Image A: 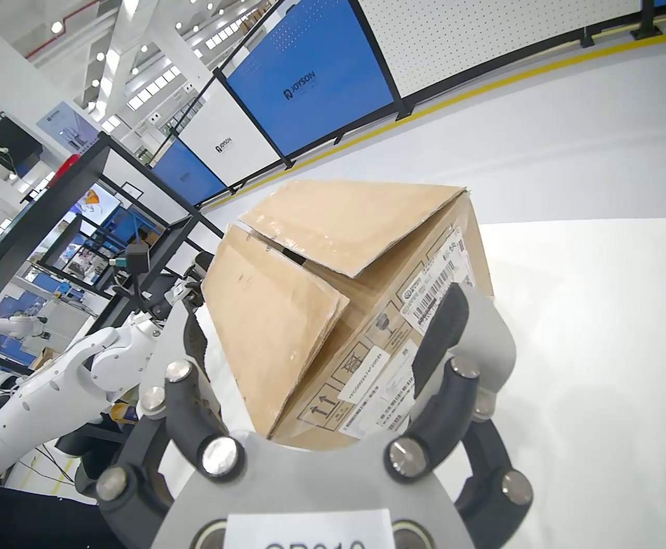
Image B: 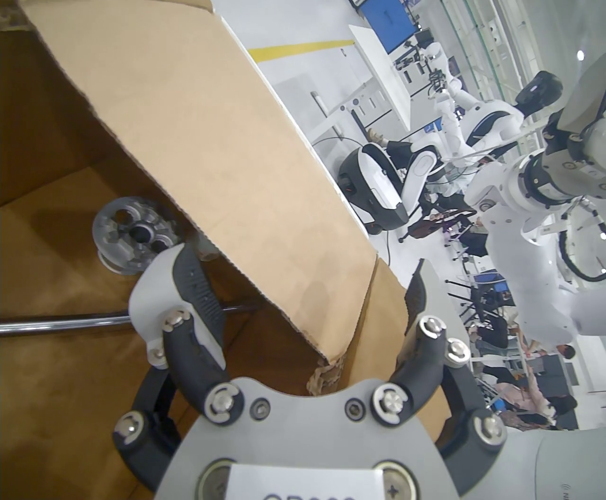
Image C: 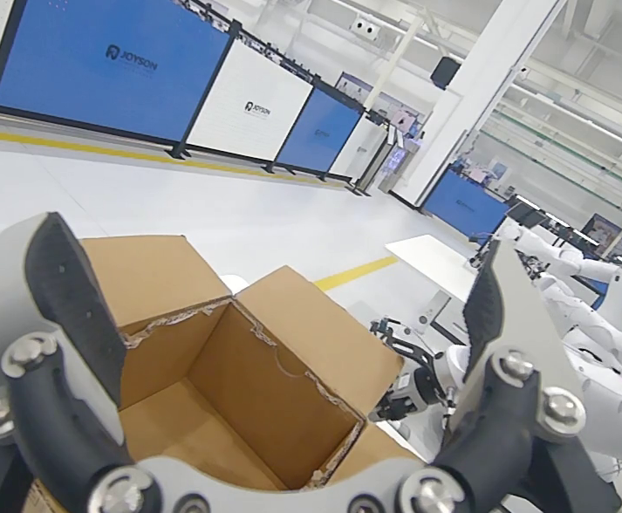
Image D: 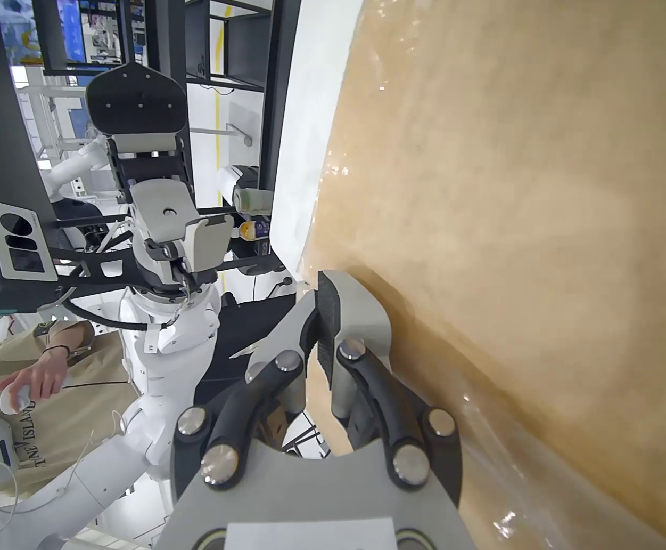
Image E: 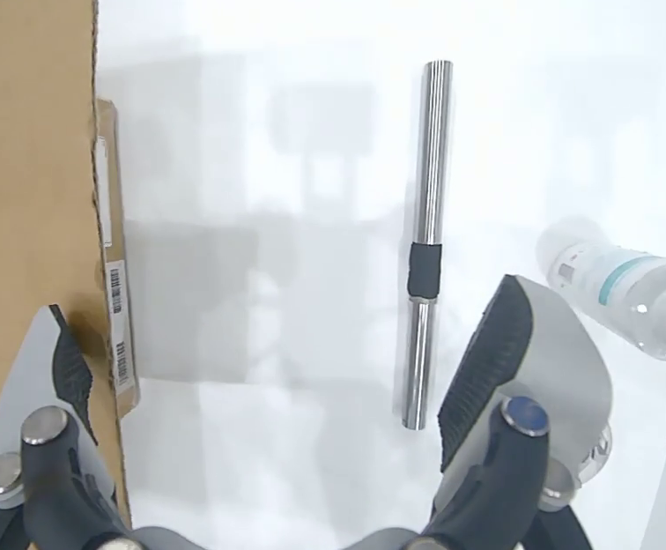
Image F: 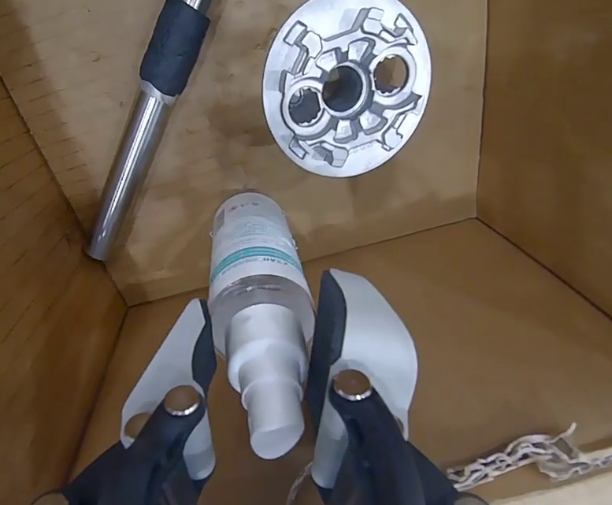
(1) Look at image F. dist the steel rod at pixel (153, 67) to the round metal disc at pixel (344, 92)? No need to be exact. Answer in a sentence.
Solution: A string stretched from the steel rod at pixel (153, 67) to the round metal disc at pixel (344, 92) would measure 9 centimetres.
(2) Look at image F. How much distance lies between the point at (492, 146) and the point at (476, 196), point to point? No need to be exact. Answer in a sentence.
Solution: The direct distance between the point at (492, 146) and the point at (476, 196) works out to 3 centimetres.
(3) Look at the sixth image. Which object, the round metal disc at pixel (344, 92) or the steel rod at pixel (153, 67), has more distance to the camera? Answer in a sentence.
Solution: Checking the round metal disc at pixel (344, 92) against the steel rod at pixel (153, 67), the farther from the camera turns out to be the round metal disc.
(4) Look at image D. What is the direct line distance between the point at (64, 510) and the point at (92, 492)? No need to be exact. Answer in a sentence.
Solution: The actual distance between the point at (64, 510) and the point at (92, 492) is close to 4 centimetres.
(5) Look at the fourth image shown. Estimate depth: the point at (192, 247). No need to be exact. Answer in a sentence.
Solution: The point at (192, 247) has a depth from the camera of 14 centimetres.
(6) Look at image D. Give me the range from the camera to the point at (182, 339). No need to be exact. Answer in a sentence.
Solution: The range from the camera to the point at (182, 339) is 30 centimetres.
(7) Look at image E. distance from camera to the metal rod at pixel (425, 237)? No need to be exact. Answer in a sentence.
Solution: Measured from the camera, the metal rod at pixel (425, 237) is 27 centimetres away.
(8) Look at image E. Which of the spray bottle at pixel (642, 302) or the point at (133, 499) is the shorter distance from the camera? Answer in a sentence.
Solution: The spray bottle at pixel (642, 302) and the point at (133, 499) differ in depth, and the closer of them is the spray bottle at pixel (642, 302).
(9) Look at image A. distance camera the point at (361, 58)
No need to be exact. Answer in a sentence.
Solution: The estimated depth of the point at (361, 58) from the camera is 183 centimetres.
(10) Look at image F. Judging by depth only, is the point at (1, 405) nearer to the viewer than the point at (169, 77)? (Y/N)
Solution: Y
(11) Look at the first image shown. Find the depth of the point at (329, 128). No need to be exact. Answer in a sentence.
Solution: The range from the camera to the point at (329, 128) is 250 centimetres.
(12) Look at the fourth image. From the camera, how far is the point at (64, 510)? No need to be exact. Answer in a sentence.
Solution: In camera coordinates, the point at (64, 510) has a depth of 30 centimetres.
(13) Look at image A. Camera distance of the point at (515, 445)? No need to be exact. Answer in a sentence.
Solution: The distance from the camera to the point at (515, 445) is 21 centimetres.
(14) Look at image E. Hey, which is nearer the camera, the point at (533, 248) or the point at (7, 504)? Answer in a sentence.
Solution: Between the point at (533, 248) and the point at (7, 504), the one that comes first in depth is the point at (7, 504).
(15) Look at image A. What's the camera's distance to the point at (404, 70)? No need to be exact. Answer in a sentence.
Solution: Along the camera's viewing axis, the point at (404, 70) is 180 centimetres out.
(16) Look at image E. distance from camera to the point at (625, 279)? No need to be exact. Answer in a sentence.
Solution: Measured from the camera, the point at (625, 279) is 19 centimetres away.
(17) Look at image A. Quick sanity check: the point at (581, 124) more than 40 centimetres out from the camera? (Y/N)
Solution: Y
